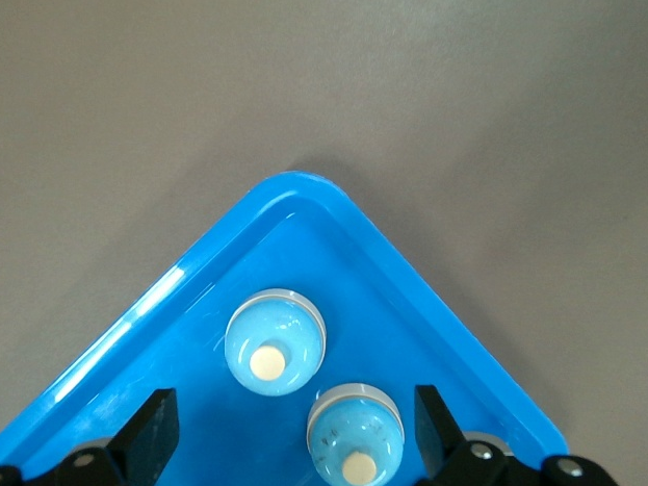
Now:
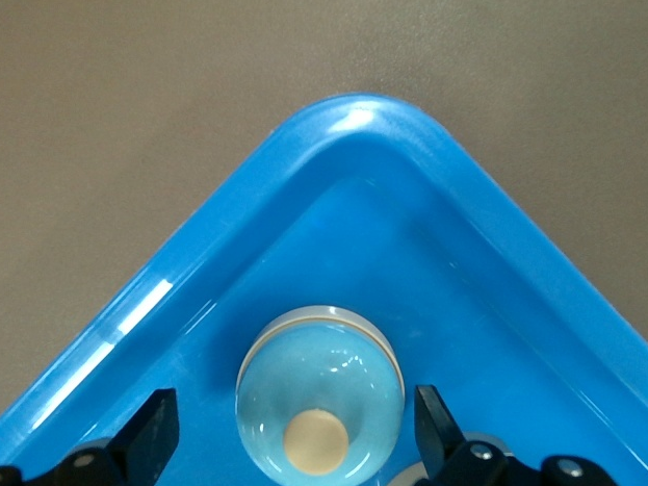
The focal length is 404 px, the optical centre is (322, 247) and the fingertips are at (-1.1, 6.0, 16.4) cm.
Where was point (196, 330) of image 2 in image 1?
[202, 300]
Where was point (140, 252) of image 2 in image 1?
[169, 252]
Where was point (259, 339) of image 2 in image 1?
[241, 307]
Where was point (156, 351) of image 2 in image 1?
[171, 319]
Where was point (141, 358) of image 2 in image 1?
[158, 326]
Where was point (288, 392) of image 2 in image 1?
[255, 336]
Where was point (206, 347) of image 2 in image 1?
[208, 310]
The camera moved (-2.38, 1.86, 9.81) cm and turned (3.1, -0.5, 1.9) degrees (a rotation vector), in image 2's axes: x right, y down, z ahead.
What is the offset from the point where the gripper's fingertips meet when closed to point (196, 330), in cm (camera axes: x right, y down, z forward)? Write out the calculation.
Same point in image 1: (202, 300)
Lens distortion: small
Corrected for the turn = (202, 300) rotated by (-3.1, 0.5, -1.9) degrees = (207, 326)
Disparity in x = 207 − 196 = 11 px
Pixels from centre = 207 − 322 = -115 px
Depth = (focal length × move right − pixels from centre × move ahead) ÷ disparity = (404 × (-2.38) − (-115) × 9.81) ÷ 11 = (-961.52 − (-1128.15)) ÷ 11 = 166.63 ÷ 11 = 15.1 cm
Right of the camera = (x − centre x) × depth ÷ focal length = (196 − 322) × 15.1 ÷ 404 = -4.7 cm
Down from the camera = (y − centre y) × depth ÷ focal length = (330 − 247) × 15.1 ÷ 404 = 3.1 cm
From the fingertips = (right, down, depth) − fingertips = (-4.7, 3.1, 15.1) − (-1.1, 6.0, 16.4) = (-3.6, -2.9, -1.3) cm
Would closing now pinch that exact spot? no
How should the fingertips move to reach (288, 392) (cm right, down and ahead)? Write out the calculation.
Same point in image 1: (255, 336)
Lens distortion: small
Corrected for the turn = (255, 336) rotated by (-3.1, 0.5, -1.9) degrees = (261, 361)
Disparity in y = 361 − 392 = -31 px
Pixels from centre = 361 − 247 = 114 px
Depth = (focal length × move down − pixels from centre × move ahead) ÷ disparity = (404 × 1.86 − 114 × 9.81) ÷ (-31) = (751.44 − 1118.34) ÷ (-31) = -366.9 ÷ (-31) = 11.8 cm
Right of the camera = (x − centre x) × depth ÷ focal length = (288 − 322) × 11.8 ÷ 404 = -1.0 cm
Down from the camera = (y − centre y) × depth ÷ focal length = (392 − 247) × 11.8 ÷ 404 = 4.2 cm
From the fingertips = (right, down, depth) − fingertips = (-1.0, 4.2, 11.8) − (-1.1, 6.0, 16.4) = (0.1, -1.8, -4.6) cm
Would closing now pinch that exact spot? no
